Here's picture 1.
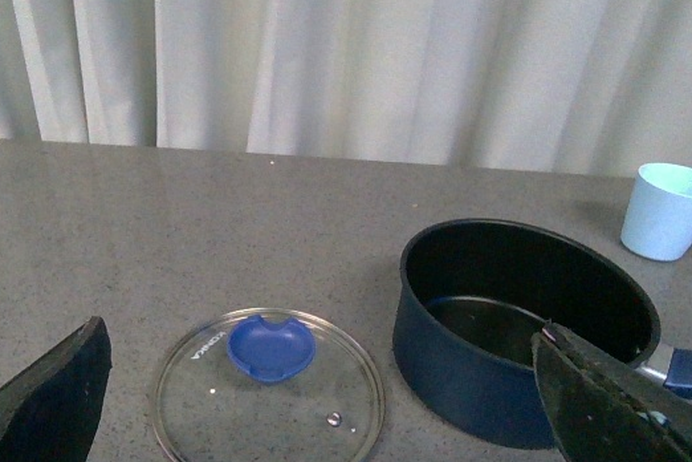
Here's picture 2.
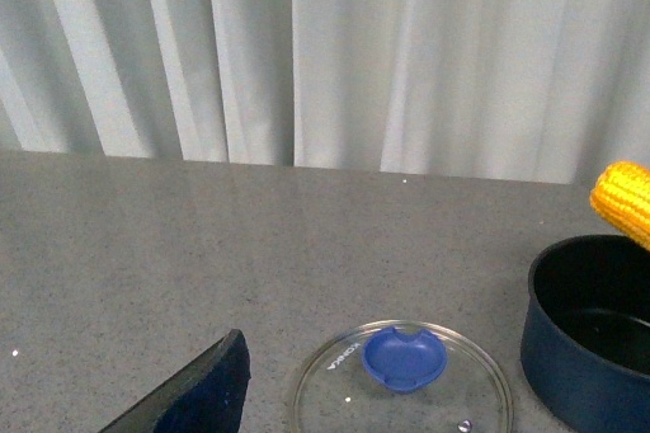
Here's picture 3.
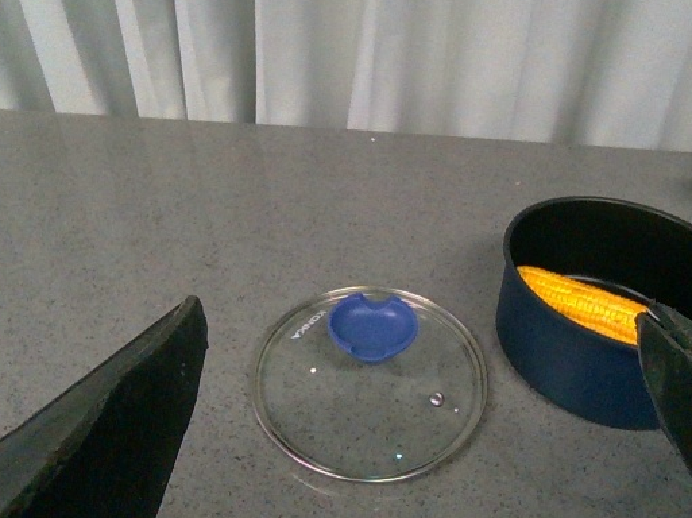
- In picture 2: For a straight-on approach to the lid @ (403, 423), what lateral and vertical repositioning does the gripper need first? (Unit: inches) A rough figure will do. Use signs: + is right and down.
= 0, 9
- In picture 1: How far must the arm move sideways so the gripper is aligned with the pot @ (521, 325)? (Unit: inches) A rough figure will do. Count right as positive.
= 8
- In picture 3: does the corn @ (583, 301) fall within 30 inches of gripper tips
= Yep.
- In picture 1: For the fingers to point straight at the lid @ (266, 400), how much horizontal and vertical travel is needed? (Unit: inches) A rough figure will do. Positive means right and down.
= 0, 9
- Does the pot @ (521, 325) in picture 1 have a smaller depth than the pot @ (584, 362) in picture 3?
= Nope.
